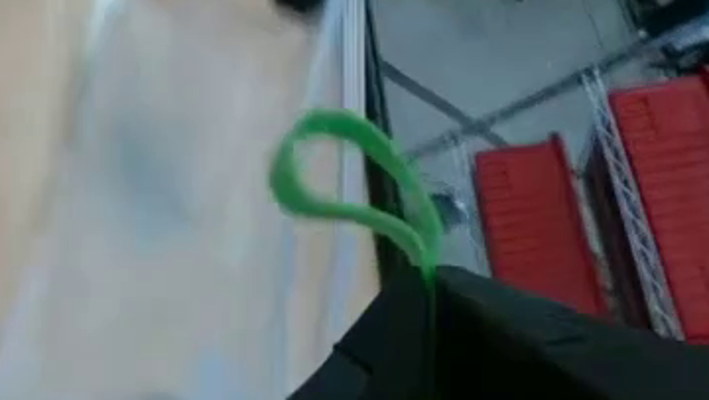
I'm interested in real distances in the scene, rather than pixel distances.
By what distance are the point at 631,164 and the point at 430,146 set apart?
0.490 m

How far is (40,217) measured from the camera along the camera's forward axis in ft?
0.998

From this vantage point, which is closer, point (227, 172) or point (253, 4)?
point (227, 172)

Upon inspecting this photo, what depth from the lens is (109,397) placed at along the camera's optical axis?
0.300 meters

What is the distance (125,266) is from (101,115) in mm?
87

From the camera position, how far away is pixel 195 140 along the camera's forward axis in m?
0.400

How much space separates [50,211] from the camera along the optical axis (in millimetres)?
309

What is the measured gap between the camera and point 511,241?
1391mm

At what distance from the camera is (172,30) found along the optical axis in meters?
0.417

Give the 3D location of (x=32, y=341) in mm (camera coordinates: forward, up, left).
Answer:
(282, -62, 142)

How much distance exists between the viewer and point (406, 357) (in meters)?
0.074

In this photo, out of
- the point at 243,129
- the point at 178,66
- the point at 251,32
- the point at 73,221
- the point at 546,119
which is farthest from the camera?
the point at 546,119

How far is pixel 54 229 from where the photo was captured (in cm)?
30.8

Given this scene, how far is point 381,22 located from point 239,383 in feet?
6.812

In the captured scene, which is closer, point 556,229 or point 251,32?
point 251,32

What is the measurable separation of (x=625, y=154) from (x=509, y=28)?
93.63 inches

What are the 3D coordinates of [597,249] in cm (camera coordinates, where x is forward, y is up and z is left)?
(133.2, -10.2, -50.9)
